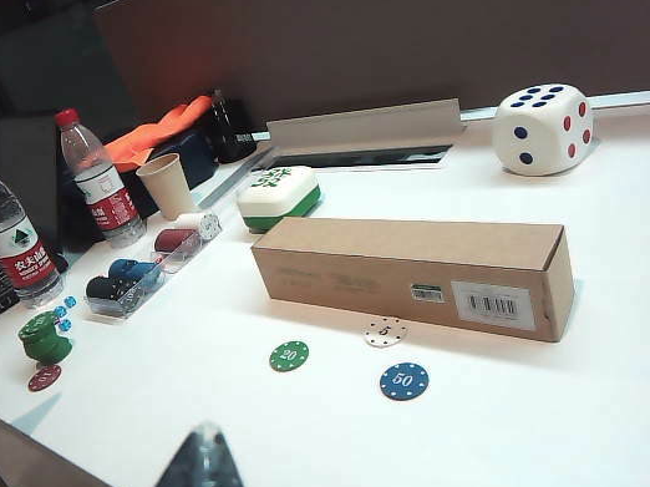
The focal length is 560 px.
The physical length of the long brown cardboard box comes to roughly 29.2 cm.
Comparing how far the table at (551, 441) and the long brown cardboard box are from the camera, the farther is the long brown cardboard box.
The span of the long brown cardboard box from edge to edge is 9.0 cm.
